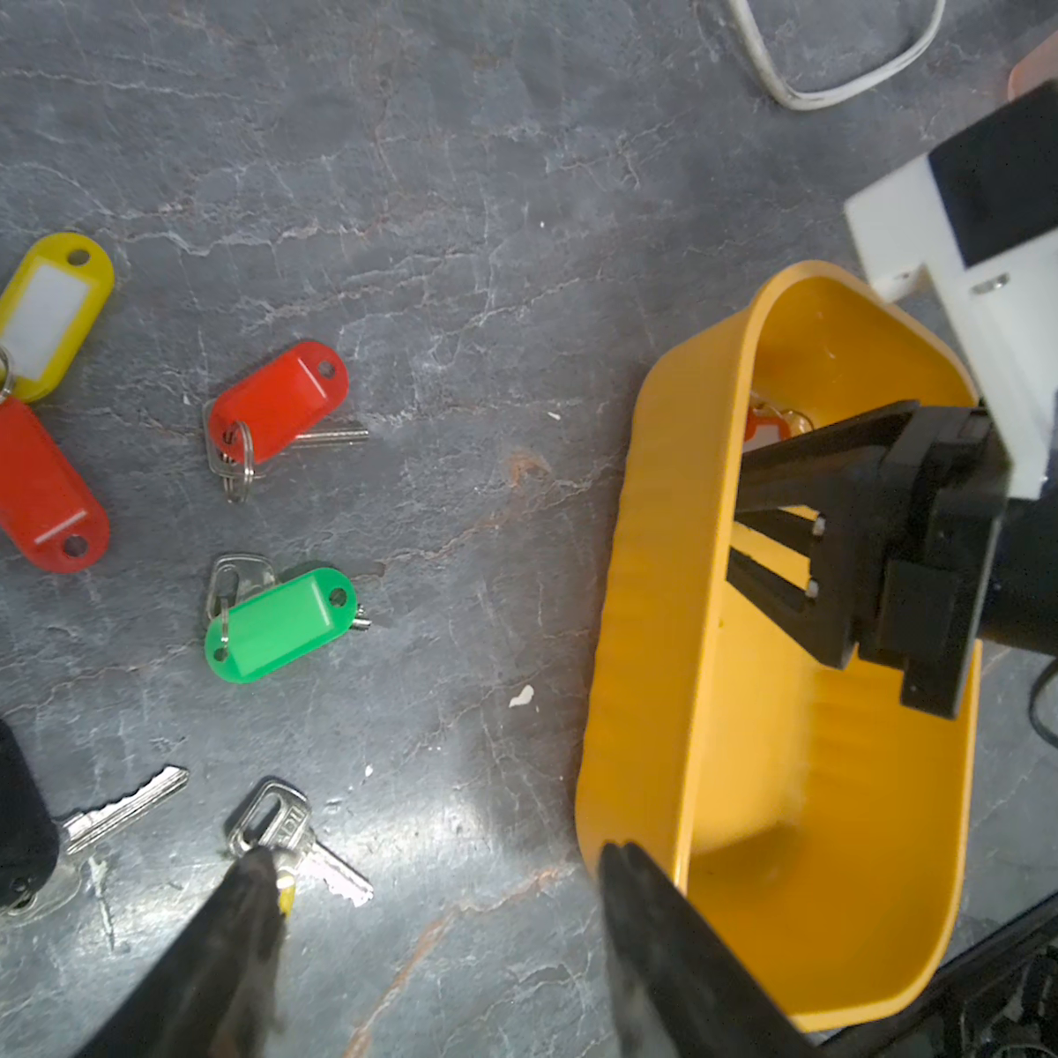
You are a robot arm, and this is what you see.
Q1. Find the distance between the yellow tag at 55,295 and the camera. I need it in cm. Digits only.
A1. 16.0

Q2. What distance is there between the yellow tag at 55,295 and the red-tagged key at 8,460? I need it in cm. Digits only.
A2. 4.4

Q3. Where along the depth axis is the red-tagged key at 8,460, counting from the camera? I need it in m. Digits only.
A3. 0.152

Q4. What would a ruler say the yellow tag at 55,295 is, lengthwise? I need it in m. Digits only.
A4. 0.040

